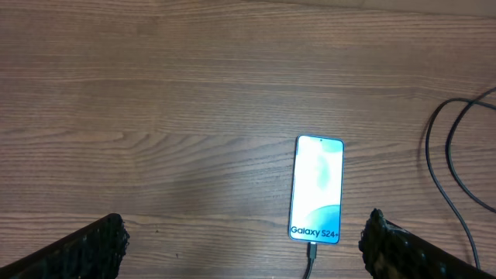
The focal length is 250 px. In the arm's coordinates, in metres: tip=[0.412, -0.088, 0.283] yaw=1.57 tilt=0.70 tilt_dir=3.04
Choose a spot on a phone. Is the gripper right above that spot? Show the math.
Phone: pixel (319, 157)
Where the gripper would land: (230, 208)
Offset right in the picture ≈ 0.136 m
Offset up in the picture ≈ 0.077 m
Picture right, in the arm's axes = (cos(yaw), sin(yaw)) = (cos(1.57), sin(1.57)) = (0.001, 1.000)
Picture up, in the arm's axes = (-sin(yaw), cos(yaw)) = (-1.000, 0.001)
Move = offset right * picture right + offset up * picture up = 0.136 * (0.001, 1.000) + 0.077 * (-1.000, 0.001) = (-0.077, 0.136) m
Goal = tip + move = (0.412, -0.088) + (-0.077, 0.136) = (0.335, 0.048) m
Length of the move = sqrt((-0.077)^2 + 0.136^2) = 0.156 m
Lined up (within 0.02 m)? 0.156 >= 0.02, so no
